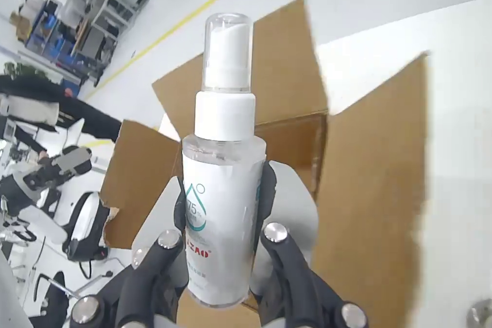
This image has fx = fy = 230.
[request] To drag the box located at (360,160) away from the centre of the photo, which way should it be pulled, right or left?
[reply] right
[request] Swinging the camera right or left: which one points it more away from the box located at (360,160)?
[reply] left
